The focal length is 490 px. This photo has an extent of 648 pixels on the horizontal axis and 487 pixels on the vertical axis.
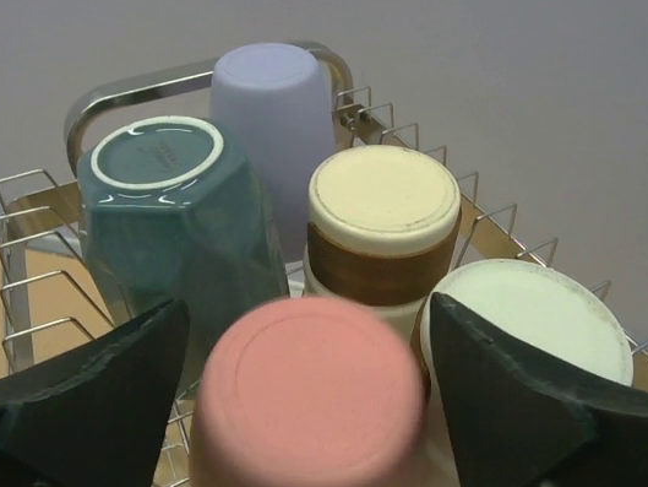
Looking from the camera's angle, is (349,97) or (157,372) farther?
(349,97)

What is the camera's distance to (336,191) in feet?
0.644

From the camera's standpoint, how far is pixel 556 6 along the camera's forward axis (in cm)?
38.3

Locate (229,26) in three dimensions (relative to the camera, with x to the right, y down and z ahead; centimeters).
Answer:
(-9.0, -20.7, 46.2)

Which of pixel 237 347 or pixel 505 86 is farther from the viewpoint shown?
pixel 505 86

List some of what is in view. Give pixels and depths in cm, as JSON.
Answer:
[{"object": "pink cup", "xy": [305, 433], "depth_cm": 9.9}, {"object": "lavender cup", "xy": [275, 107], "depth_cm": 22.3}, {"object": "cream-and-brown cup", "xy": [384, 225], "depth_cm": 18.3}, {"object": "dark teal cup", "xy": [169, 218], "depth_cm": 15.5}, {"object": "white cup", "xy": [537, 324], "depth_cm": 15.0}]

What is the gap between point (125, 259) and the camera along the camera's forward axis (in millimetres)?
163

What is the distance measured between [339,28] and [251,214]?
1.062 ft

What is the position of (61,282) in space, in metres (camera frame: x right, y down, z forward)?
(-0.398, 0.060, 0.730)

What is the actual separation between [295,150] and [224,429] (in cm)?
15.8

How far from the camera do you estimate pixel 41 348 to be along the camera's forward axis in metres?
0.645

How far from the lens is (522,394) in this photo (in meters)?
0.078

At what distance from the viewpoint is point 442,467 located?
0.162 m

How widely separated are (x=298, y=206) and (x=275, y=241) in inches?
1.97

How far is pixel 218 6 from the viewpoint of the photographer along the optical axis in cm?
45.1

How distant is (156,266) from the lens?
6.42 inches

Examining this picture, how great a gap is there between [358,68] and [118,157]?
337 mm

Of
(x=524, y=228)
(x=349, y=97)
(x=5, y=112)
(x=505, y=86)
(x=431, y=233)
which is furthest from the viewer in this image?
(x=5, y=112)
